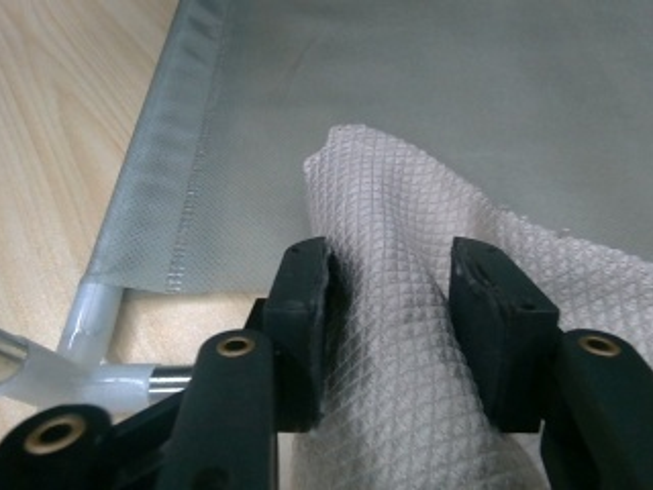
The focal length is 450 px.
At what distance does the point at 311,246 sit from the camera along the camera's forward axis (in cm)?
9.1

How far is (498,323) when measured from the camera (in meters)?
0.069

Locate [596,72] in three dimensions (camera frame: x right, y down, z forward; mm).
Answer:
(104, -66, 164)

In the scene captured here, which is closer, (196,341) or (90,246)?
(196,341)

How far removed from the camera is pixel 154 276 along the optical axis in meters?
0.135

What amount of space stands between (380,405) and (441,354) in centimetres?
1.4

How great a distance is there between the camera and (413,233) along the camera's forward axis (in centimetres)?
10.8

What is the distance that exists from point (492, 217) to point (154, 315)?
0.096 meters

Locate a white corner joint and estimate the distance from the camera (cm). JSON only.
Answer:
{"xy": [86, 354], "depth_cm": 12.1}

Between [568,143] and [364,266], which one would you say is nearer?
[364,266]

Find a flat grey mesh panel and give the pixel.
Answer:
(490, 92)

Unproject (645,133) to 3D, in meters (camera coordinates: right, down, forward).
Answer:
(0.109, -0.038, 0.145)

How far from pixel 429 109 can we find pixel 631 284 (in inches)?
3.79

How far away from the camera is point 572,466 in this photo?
2.38 inches

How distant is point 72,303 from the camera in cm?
13.3

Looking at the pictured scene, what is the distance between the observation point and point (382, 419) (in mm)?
72

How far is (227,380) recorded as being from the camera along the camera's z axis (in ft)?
0.201

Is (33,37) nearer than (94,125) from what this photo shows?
No

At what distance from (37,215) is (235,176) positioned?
6.8 centimetres
